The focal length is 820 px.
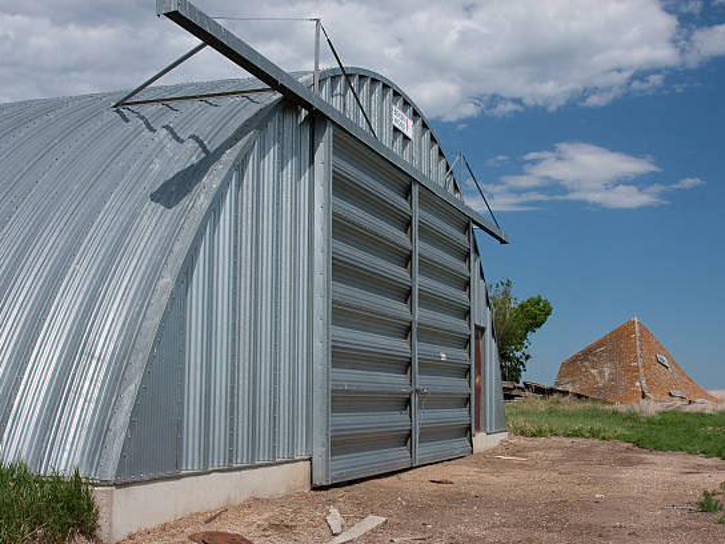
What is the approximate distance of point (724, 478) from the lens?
13.3 m

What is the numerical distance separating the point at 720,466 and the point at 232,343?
1084cm

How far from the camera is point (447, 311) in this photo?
16227 mm

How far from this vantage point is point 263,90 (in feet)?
35.1

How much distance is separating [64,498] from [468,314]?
1169 cm

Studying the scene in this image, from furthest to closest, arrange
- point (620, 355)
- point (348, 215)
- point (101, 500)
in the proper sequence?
point (620, 355)
point (348, 215)
point (101, 500)

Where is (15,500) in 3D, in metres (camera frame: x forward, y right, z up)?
(6.51, -2.76, -1.82)

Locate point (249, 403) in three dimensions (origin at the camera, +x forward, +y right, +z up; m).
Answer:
(9.43, -1.29, -1.51)

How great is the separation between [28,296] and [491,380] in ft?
41.0

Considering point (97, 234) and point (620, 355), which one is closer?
point (97, 234)

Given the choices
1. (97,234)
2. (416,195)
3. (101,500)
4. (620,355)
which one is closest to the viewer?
(101,500)

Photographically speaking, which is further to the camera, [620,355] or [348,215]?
[620,355]

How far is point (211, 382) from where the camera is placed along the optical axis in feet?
28.7

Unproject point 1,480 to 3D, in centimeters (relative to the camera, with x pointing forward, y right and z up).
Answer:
(670, -295, -170)

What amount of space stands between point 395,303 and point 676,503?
5145 millimetres

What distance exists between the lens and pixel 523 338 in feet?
167

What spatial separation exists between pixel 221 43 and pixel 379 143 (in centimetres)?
456

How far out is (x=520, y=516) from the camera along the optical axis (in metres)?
9.54

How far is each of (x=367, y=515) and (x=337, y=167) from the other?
4900mm

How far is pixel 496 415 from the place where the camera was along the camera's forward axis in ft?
62.8

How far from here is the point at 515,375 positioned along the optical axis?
162 feet

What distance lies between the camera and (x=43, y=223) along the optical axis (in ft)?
30.4

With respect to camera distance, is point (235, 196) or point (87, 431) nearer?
point (87, 431)
